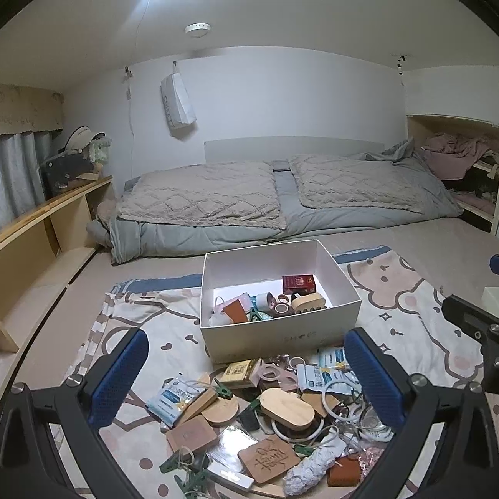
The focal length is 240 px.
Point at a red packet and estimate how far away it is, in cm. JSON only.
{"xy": [298, 284], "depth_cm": 61.1}
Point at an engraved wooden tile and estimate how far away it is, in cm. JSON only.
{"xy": [269, 458], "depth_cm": 24.6}
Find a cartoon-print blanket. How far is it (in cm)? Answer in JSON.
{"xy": [408, 307], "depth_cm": 49.6}
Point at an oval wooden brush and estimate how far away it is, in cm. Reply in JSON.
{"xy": [286, 407], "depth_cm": 30.1}
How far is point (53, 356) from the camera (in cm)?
42.4
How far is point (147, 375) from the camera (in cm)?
41.0
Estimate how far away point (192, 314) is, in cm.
58.4
